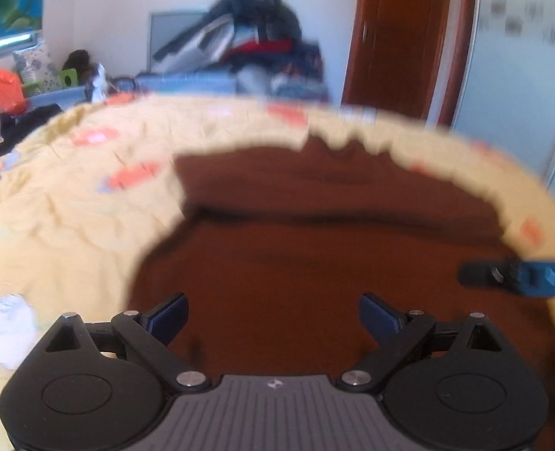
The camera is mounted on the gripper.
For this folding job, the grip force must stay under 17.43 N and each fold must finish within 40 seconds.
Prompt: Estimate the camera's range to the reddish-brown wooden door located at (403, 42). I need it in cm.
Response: around 191.6 centimetres

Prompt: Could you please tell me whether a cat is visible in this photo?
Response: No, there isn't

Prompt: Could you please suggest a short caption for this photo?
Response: Brown garment on a flowered bedspread

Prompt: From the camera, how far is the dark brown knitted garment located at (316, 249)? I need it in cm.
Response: around 23.3 centimetres

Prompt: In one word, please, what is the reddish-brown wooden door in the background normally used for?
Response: Entry

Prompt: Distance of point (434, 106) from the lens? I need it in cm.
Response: around 219.6 centimetres

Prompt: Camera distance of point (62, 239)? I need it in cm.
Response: around 20.7 centimetres

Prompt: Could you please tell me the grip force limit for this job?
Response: 17.43 N

